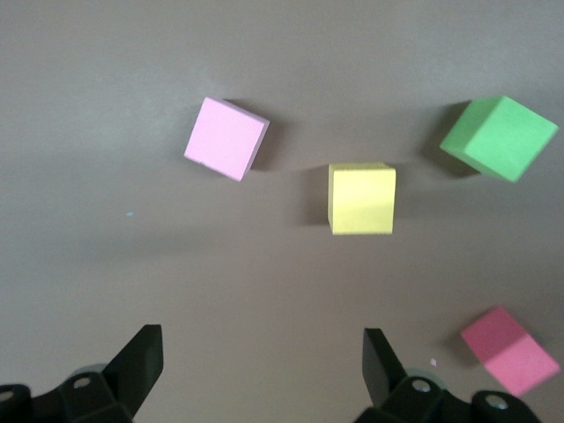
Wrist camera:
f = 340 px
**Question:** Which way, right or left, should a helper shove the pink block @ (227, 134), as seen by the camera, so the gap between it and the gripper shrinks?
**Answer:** right

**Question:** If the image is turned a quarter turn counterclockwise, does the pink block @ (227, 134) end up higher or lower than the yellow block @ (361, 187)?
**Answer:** lower

